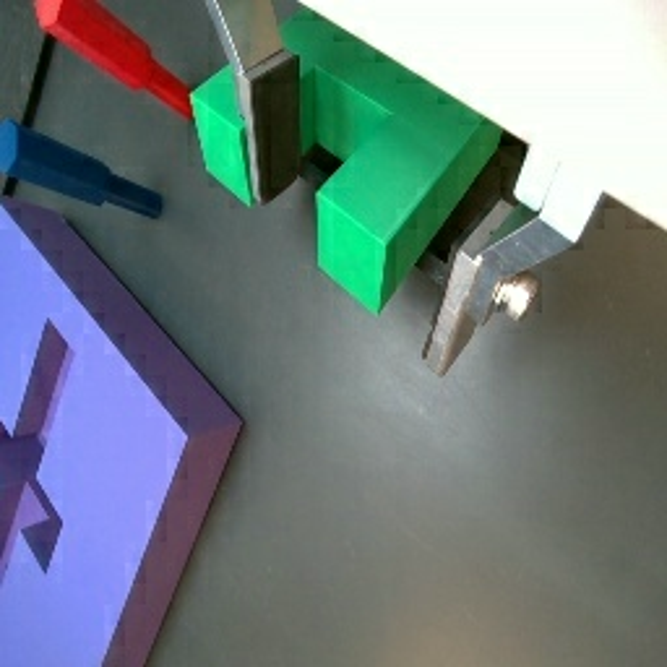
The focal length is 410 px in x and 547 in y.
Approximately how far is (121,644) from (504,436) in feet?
0.817

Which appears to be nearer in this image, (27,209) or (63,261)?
(63,261)

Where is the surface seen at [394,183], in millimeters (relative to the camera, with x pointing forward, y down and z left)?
(145, -41, -25)

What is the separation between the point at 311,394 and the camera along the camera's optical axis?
248 millimetres

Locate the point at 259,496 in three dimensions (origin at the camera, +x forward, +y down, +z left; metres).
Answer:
(0.263, 0.077, 0.043)

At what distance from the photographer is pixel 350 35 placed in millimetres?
187

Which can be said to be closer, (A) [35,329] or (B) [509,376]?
(B) [509,376]

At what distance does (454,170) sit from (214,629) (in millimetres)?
262

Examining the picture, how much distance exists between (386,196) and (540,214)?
6.1 cm

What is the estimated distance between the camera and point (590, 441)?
0.188m

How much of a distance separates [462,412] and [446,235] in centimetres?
6.9

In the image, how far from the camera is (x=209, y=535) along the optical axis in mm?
279

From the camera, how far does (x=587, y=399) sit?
0.619ft

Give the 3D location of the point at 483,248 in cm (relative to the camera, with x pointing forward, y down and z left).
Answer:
(10.5, -1.7, -4.1)

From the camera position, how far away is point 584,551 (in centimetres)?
18.8

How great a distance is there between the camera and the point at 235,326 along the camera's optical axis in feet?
0.893

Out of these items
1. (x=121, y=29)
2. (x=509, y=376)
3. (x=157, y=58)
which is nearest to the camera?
(x=509, y=376)

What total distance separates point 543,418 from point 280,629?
0.182 meters

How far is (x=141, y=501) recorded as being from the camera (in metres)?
0.232

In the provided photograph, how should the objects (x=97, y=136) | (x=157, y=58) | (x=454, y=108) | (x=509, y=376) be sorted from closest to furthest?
(x=454, y=108) < (x=509, y=376) < (x=157, y=58) < (x=97, y=136)

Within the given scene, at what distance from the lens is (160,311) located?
0.987 ft

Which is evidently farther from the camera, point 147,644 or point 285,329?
point 147,644

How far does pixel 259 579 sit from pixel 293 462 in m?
0.064
